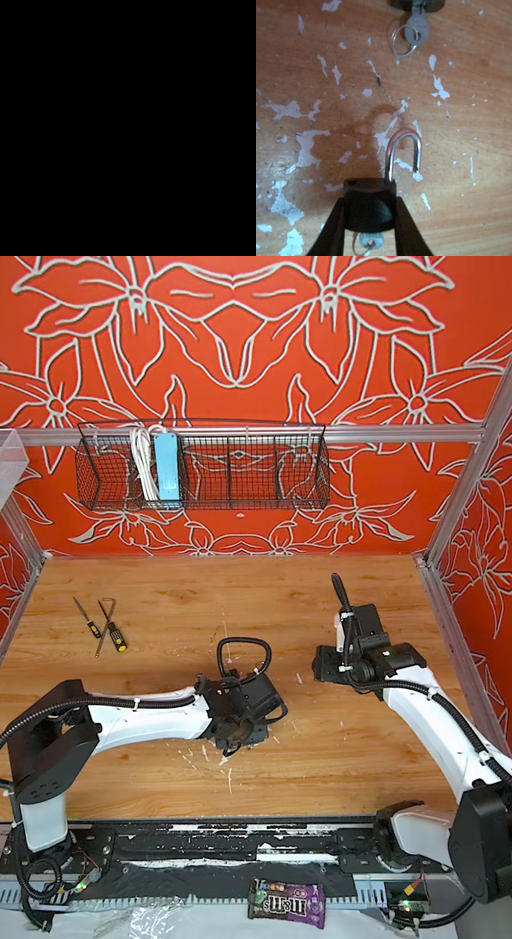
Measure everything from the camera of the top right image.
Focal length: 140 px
Input: how far from the key at (370, 240) are the gripper tips right now
Output: 4.0cm.
Input: How far off are the gripper fingertips from the small black padlock at (366, 190)?
Output: 1.8cm.
